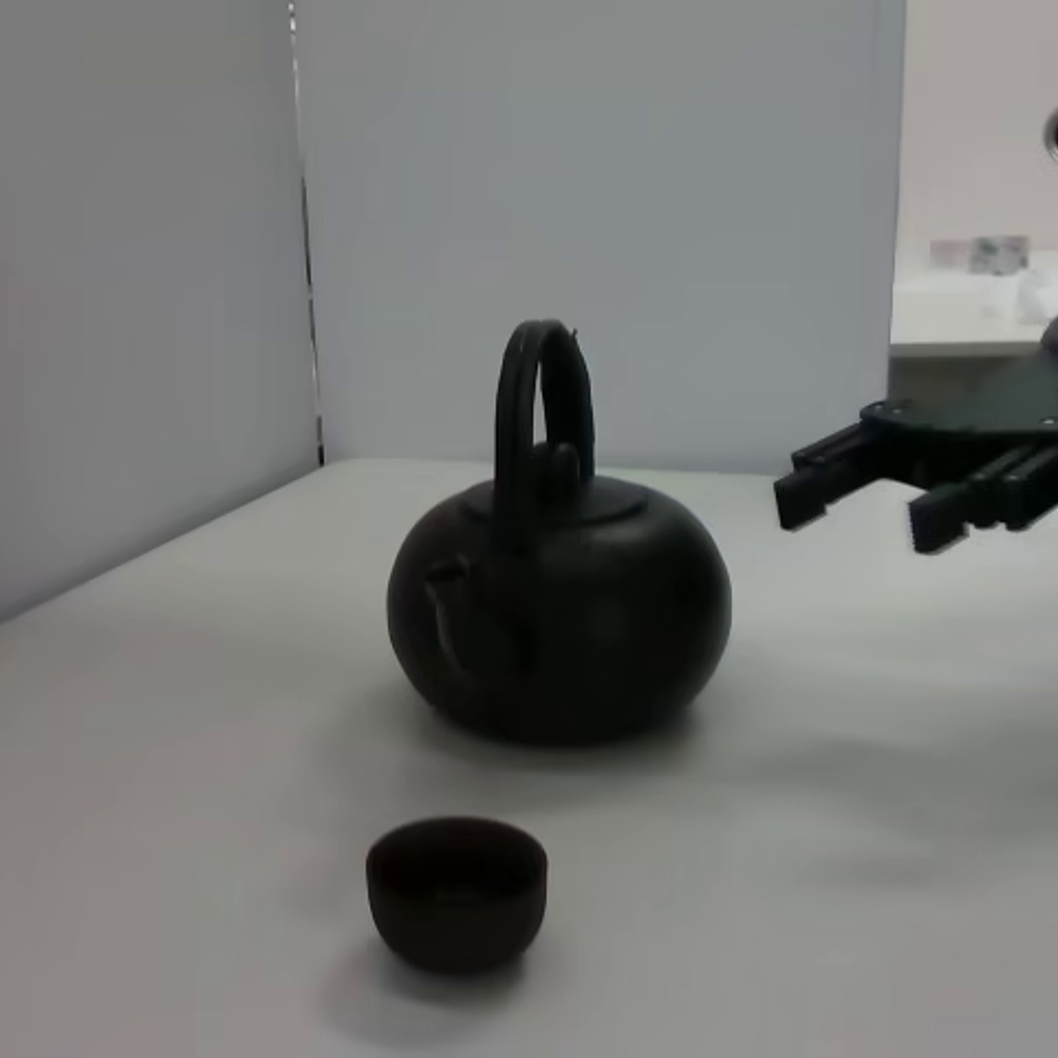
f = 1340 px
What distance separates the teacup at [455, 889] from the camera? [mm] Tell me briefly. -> Somewhere near 392 mm.
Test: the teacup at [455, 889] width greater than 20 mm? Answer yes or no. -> Yes.
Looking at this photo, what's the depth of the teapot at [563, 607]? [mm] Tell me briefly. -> Approximately 471 mm.
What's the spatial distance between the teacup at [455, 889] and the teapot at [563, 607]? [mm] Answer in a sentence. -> I'd say 119 mm.
